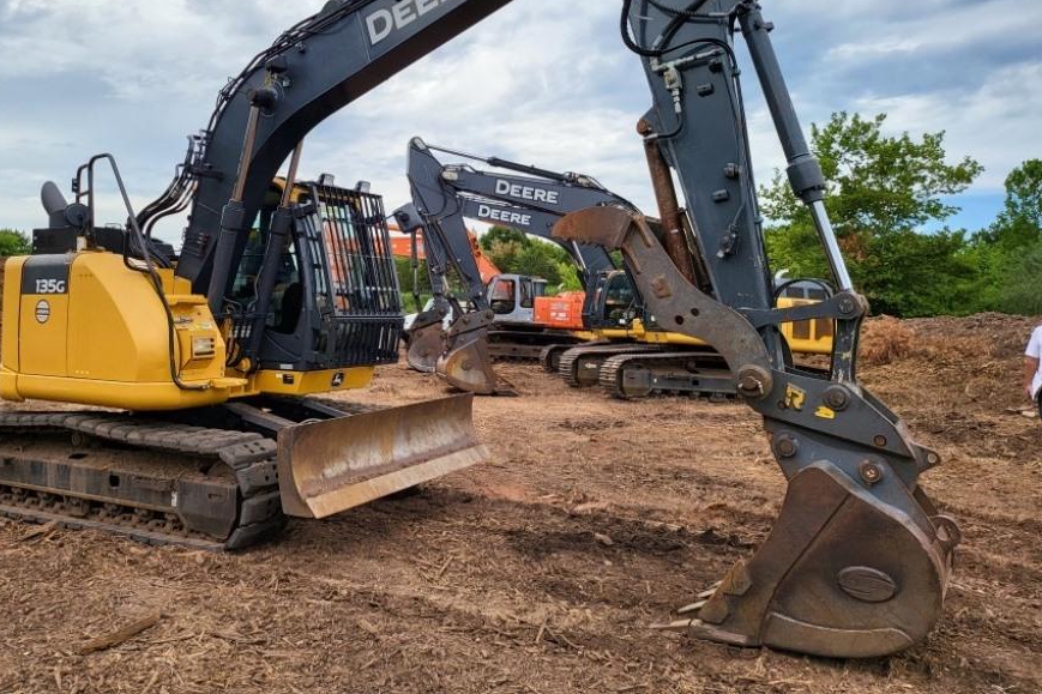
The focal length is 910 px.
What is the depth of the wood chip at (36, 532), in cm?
580.1
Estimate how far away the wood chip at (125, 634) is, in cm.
408.6
